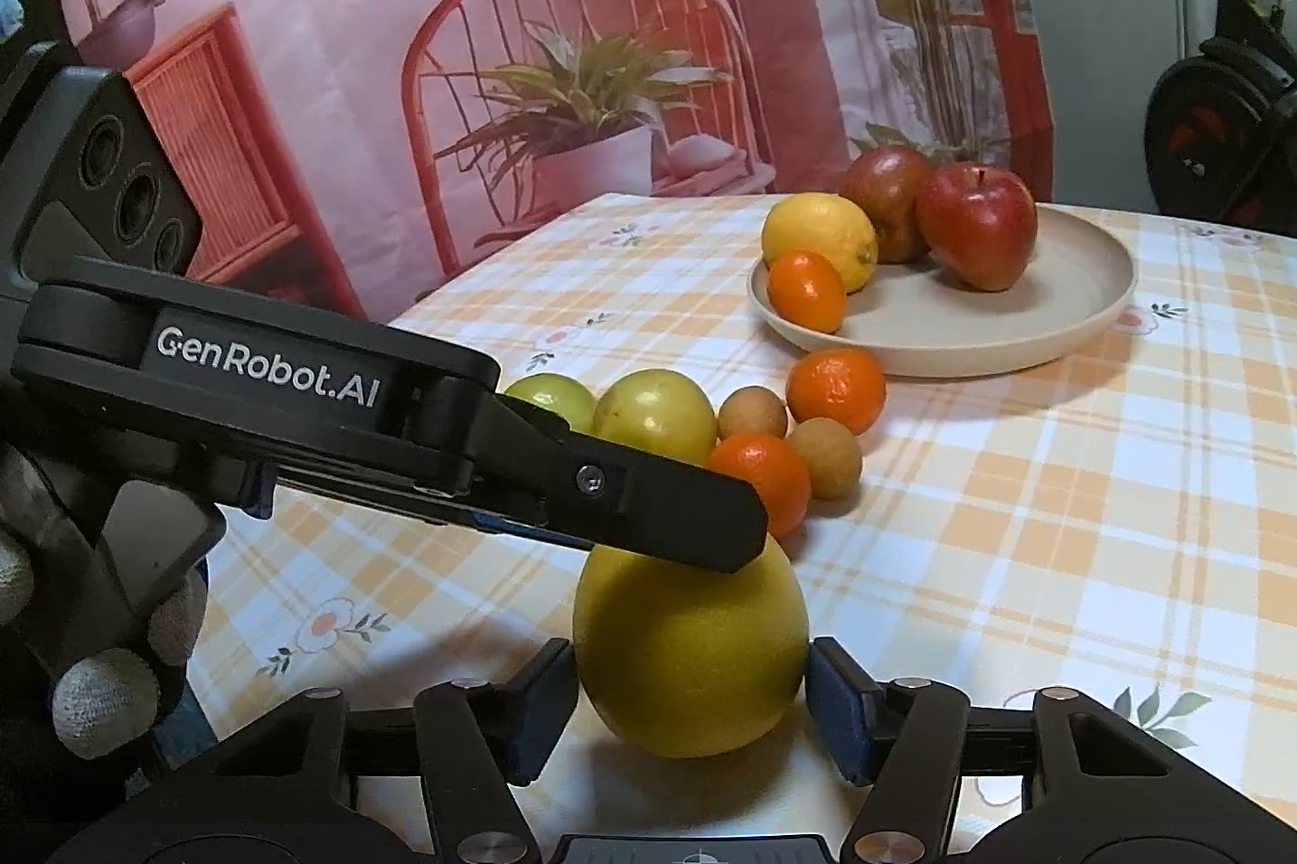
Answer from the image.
### How much jaw opening does the big lemon at pixel <690, 662> require?
The big lemon at pixel <690, 662>: about 4.6 cm.

### Can you see whether the big lemon at pixel <690, 662> or the yellow fruit at pixel <821, 222> is farther from the camera?
The yellow fruit is the farther one.

